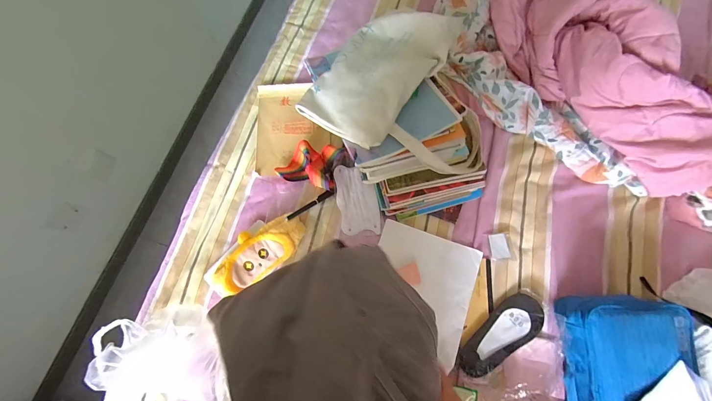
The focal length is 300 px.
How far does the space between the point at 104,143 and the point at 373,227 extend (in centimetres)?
90.1

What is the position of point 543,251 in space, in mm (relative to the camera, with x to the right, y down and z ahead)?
(414, 113, 672)

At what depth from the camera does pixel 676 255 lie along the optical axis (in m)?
0.67

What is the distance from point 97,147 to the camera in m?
0.93

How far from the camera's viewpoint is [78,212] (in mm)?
1016

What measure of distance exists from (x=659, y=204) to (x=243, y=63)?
1.73 meters

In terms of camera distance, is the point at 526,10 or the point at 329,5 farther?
the point at 329,5

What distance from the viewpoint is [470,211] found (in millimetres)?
708

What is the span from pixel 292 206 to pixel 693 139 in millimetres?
843

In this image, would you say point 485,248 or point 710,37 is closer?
point 485,248

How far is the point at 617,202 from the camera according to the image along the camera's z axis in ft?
2.33

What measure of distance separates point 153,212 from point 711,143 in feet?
5.84

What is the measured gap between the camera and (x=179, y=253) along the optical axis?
69.7cm

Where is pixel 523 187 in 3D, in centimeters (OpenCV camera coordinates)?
(39.6, -3.2, 72.0)

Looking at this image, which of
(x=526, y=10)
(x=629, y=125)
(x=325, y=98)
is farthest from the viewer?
(x=526, y=10)

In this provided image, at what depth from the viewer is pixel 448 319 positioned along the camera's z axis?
2.090 ft

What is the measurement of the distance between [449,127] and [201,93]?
4.158 feet

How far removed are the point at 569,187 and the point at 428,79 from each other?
43.5 cm

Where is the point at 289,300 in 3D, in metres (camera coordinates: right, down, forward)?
(-0.069, 0.103, 0.314)

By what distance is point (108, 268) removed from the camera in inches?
49.12

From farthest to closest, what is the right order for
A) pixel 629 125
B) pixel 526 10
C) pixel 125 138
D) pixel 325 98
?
pixel 125 138, pixel 526 10, pixel 629 125, pixel 325 98

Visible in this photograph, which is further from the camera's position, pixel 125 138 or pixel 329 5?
pixel 125 138

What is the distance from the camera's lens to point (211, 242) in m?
0.71
